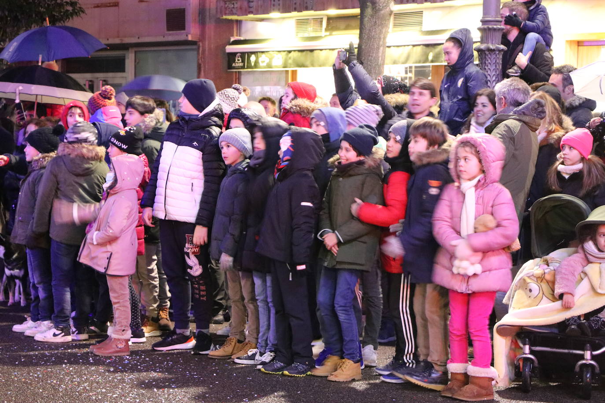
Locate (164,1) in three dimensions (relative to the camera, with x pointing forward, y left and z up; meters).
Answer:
(39.85, 3.63, 5.27)

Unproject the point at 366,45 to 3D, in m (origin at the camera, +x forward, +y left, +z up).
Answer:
(21.83, -0.93, 2.26)

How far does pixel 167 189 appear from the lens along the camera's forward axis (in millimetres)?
13337

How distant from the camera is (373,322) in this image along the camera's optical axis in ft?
41.5

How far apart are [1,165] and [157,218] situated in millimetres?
4017

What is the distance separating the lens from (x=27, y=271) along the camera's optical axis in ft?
58.1

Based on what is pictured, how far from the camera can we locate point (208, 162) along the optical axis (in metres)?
13.3

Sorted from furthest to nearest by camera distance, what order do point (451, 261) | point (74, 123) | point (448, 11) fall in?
point (448, 11) → point (74, 123) → point (451, 261)

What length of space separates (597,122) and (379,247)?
2603mm

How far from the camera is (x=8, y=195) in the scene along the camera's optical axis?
18.3 meters

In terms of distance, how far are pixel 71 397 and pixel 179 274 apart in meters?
2.96

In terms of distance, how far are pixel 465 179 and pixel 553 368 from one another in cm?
155

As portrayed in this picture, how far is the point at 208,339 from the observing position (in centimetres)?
1337

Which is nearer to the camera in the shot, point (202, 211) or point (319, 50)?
point (202, 211)

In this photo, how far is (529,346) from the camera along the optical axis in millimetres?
11082

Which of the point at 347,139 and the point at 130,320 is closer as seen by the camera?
the point at 347,139

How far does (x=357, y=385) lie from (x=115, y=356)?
2627mm

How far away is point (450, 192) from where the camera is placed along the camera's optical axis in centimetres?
1096

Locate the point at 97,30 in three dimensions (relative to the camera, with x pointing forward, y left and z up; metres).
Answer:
(41.74, 5.66, 4.74)

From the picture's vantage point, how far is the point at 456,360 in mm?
10927

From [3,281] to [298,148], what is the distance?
703 cm

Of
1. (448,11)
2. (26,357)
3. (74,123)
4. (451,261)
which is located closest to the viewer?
(451,261)
